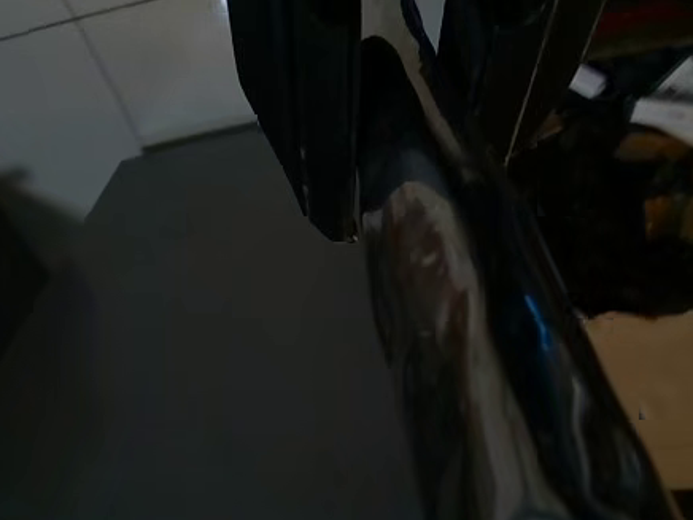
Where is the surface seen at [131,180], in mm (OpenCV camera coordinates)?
(-294, -107, 858)

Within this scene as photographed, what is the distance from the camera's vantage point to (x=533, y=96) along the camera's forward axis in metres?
0.076

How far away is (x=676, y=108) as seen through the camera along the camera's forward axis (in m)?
0.654

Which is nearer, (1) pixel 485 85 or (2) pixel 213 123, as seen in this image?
(1) pixel 485 85

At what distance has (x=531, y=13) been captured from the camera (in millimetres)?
71

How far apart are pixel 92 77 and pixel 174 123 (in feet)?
0.400

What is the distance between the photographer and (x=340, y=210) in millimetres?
85

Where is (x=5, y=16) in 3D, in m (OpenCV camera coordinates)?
(-0.447, -0.317, 0.832)

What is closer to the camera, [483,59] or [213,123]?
[483,59]

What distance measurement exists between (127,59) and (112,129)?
0.115 meters

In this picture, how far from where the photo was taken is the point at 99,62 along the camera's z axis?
0.864m

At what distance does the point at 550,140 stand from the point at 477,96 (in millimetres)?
688

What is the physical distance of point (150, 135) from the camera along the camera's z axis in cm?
92.9

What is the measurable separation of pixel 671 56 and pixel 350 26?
2.326 ft

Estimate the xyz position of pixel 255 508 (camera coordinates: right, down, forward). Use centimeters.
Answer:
(-6.6, 17.8, 43.8)

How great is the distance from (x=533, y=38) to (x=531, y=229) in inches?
0.94

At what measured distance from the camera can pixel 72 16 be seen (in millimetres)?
828

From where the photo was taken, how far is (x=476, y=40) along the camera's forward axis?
74mm

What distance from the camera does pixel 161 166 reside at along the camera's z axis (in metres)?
0.870
